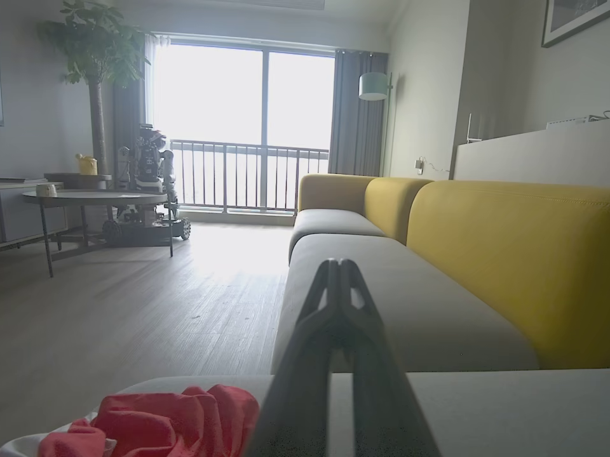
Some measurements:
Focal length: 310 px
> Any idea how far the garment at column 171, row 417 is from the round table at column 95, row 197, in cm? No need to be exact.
200
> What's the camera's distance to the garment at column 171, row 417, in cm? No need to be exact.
33
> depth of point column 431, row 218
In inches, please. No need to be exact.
53
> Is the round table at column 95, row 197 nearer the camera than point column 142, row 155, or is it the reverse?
round table at column 95, row 197
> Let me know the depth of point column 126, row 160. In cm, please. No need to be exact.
276
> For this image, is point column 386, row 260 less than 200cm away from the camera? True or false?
True.
